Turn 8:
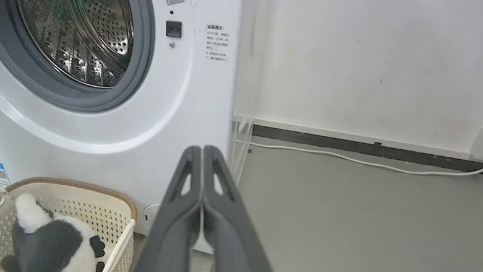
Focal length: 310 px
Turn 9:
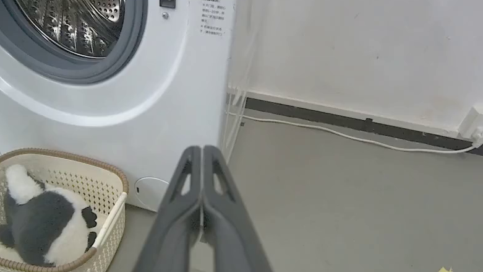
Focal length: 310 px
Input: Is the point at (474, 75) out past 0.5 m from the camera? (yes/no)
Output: yes
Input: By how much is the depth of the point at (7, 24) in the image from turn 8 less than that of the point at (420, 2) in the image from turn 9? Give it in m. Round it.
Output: 0.33 m
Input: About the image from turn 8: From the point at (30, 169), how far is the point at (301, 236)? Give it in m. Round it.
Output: about 0.65 m
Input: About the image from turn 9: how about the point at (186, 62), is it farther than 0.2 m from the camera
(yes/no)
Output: yes
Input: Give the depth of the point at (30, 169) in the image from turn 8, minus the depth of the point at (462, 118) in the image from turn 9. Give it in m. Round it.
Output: -0.38 m
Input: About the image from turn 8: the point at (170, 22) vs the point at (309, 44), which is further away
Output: the point at (309, 44)
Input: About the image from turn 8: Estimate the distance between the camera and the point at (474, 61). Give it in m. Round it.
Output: about 0.87 m
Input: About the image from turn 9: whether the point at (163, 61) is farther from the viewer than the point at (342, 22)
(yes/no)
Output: no
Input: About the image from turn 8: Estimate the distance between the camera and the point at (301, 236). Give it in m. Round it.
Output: about 0.75 m
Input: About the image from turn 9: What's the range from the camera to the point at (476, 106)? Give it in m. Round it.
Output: about 0.96 m
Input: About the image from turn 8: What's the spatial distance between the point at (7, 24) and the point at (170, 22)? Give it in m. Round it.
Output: about 0.34 m
